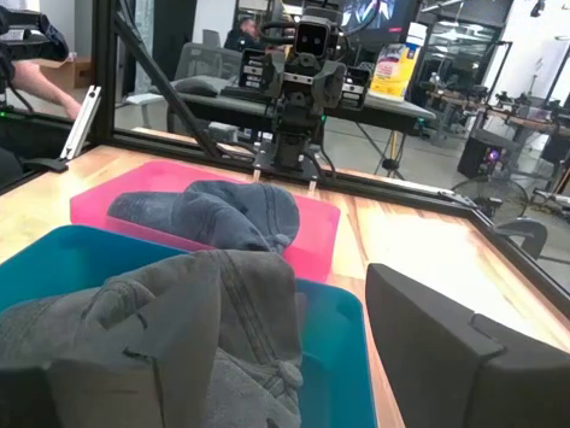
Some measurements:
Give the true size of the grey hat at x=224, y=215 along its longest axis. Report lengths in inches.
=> Approximately 7.5 in.
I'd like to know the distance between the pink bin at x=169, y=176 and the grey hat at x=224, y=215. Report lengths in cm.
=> About 17.7 cm apart.
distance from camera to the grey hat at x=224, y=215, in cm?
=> Its depth is about 35.8 cm.
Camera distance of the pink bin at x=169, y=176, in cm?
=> It's about 50.5 cm away.
